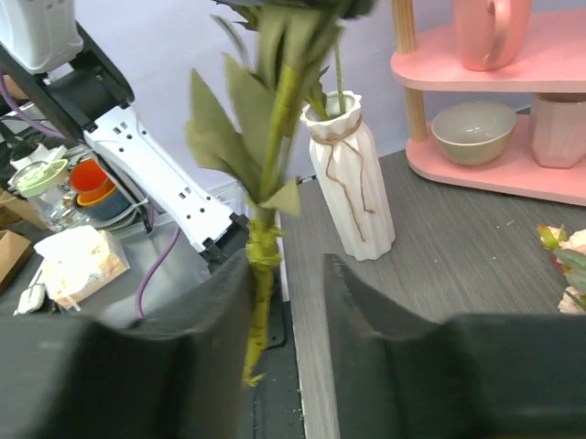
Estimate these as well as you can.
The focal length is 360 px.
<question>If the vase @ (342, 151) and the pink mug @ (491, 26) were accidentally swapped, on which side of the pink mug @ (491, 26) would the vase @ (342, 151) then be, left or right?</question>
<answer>Right.</answer>
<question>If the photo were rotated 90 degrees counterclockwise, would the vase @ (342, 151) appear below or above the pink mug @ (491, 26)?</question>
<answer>Below.</answer>
